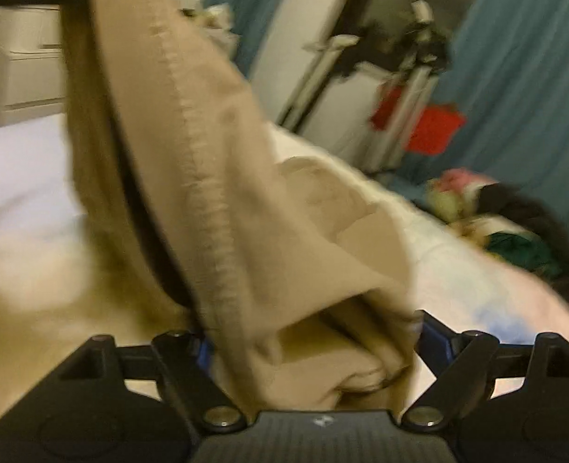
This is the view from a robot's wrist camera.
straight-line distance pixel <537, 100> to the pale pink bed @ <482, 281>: 1220 mm
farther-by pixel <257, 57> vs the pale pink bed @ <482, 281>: 1398 mm
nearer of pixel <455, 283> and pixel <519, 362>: Pixel <519, 362>
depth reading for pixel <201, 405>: 62 mm
